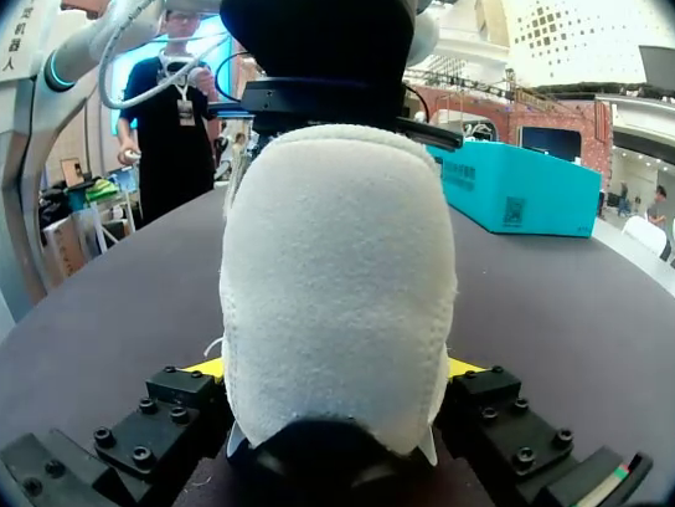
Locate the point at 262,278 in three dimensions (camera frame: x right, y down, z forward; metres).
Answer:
(-0.017, 0.006, 0.056)

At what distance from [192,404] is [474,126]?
23.170ft

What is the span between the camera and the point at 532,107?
4.65 m

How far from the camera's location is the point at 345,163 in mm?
56

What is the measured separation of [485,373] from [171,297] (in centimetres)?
24.8

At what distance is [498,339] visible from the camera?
155mm

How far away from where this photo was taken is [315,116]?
4.31 inches

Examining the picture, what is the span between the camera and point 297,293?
0.05 meters

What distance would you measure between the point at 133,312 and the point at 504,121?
7967 millimetres

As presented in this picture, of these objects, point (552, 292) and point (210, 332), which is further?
point (552, 292)

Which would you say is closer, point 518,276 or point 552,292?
point 552,292

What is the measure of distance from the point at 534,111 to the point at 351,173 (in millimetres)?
7913

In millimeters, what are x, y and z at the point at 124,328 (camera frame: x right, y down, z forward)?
(-181, 62, 160)

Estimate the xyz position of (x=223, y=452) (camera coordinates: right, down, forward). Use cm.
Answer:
(-5.3, 9.3, 8.7)

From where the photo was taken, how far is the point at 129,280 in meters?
0.23

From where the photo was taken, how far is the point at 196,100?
934 millimetres

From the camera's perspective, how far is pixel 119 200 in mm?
1519

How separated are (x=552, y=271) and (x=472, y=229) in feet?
0.51

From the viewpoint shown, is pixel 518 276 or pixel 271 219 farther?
pixel 518 276

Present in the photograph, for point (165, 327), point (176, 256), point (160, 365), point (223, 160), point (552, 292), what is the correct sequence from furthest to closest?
1. point (223, 160)
2. point (176, 256)
3. point (552, 292)
4. point (165, 327)
5. point (160, 365)

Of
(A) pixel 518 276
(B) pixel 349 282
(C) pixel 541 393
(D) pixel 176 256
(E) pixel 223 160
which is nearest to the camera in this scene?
(B) pixel 349 282

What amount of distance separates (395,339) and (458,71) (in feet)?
26.07

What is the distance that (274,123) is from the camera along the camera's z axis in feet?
0.38
